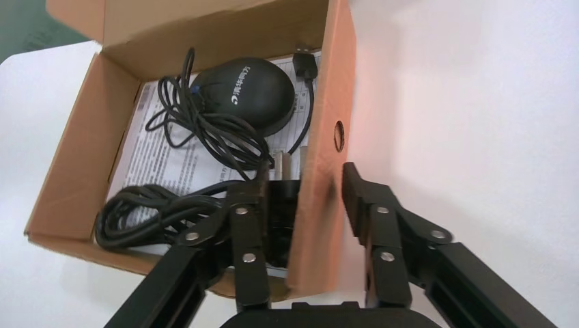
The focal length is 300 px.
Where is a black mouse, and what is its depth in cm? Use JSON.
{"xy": [244, 88], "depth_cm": 19.2}
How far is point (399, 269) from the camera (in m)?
0.084
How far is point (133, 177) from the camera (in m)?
0.270
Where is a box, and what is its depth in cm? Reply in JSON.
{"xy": [145, 31], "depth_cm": 23.4}
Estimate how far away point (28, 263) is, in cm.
30.9
